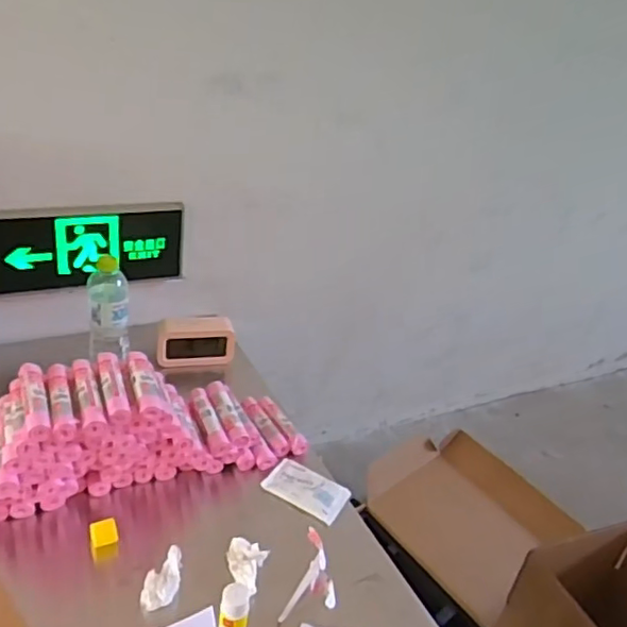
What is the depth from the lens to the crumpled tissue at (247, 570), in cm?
79.2
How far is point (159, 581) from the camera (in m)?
0.746
